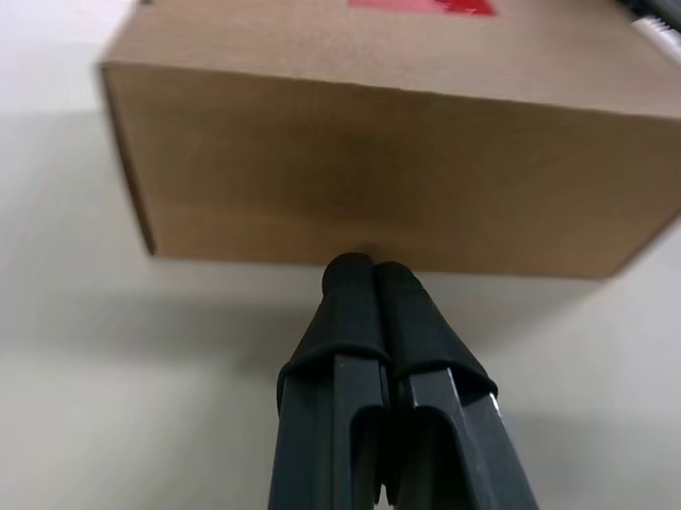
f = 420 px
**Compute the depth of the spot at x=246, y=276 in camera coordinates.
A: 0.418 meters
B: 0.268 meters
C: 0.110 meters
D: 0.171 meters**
C: 0.110 meters

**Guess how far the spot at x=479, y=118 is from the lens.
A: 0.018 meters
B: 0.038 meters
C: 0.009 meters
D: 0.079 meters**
D: 0.079 meters

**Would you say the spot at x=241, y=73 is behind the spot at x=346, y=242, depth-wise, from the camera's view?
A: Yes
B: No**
B: No

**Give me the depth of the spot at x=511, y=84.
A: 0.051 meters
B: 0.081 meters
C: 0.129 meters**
B: 0.081 meters

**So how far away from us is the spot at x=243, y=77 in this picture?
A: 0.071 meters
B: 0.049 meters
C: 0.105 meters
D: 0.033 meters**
A: 0.071 meters

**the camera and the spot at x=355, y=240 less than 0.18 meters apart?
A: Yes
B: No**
A: Yes

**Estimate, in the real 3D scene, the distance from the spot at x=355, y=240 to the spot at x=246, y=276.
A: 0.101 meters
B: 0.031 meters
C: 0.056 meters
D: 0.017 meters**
B: 0.031 meters

